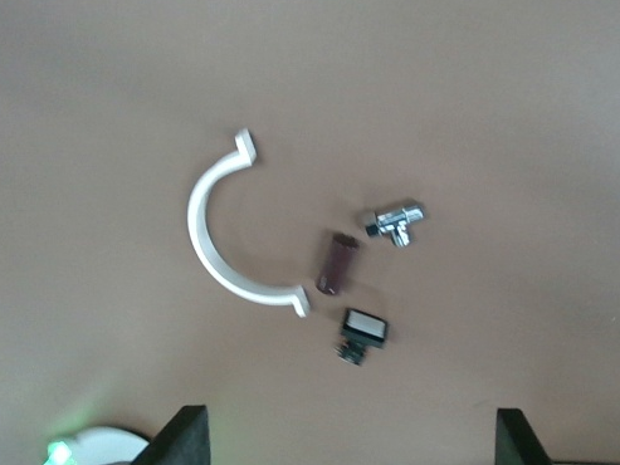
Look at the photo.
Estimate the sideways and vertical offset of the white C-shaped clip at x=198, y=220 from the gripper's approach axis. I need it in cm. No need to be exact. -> 18 centimeters to the left; 6 centimeters up
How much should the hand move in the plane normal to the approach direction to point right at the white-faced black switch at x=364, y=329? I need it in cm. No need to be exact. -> 1 centimeter to the left; 6 centimeters down
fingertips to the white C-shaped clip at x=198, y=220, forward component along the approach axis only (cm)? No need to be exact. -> 34 centimeters
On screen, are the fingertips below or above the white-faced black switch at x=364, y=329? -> Below
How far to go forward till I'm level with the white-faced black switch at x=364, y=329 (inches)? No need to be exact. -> 14 inches
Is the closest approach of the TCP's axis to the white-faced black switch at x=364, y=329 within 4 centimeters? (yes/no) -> No
